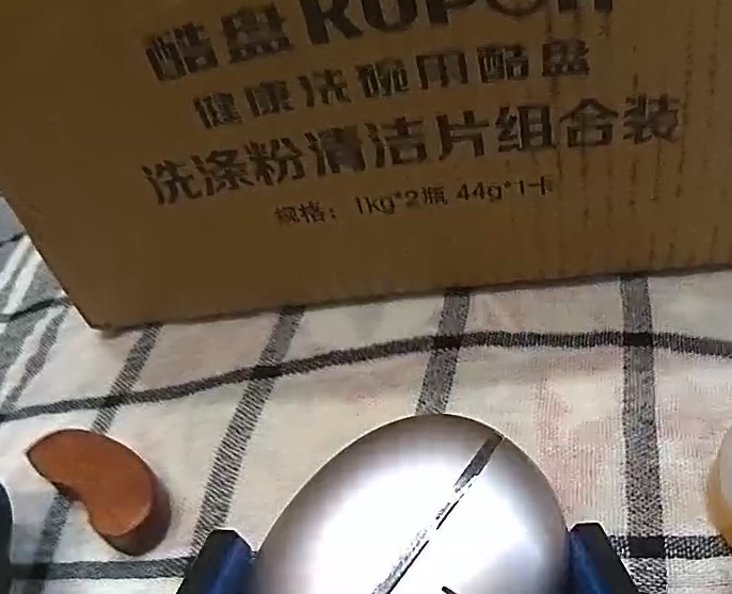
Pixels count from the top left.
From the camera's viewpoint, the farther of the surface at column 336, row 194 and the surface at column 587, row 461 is the surface at column 336, row 194.
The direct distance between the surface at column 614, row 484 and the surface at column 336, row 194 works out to 97 millimeters.
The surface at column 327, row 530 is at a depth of 98 millimeters.
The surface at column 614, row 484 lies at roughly 136 millimeters from the camera.
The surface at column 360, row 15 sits 130 millimeters from the camera.
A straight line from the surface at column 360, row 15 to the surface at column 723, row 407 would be 124 millimeters long.
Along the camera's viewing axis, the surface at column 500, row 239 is 172 millimeters out.
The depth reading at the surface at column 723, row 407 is 142 millimeters.
